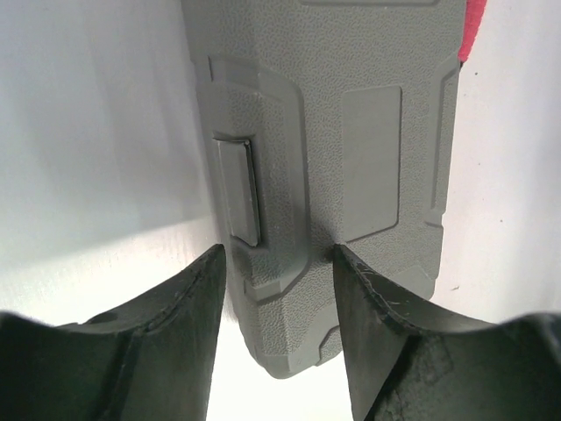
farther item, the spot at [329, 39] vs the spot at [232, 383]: the spot at [232, 383]
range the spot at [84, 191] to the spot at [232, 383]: 143 millimetres
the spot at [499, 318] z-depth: 374 millimetres
